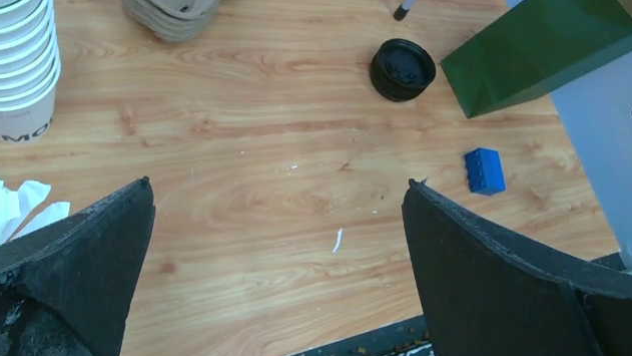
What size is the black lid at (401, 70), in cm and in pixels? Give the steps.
True span ≈ 8.7 cm
Edge pixels: (376, 54), (425, 86)
Span in pixels = √((425 - 376)² + (86 - 54)²) = 59 px
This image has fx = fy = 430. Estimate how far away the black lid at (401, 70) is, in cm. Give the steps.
Depth = focal length · true span / span in pixels = 430 · 8.7 / 59 = 63.4 cm
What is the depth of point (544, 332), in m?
0.071
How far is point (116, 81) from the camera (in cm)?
51.0
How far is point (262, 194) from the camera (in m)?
0.527
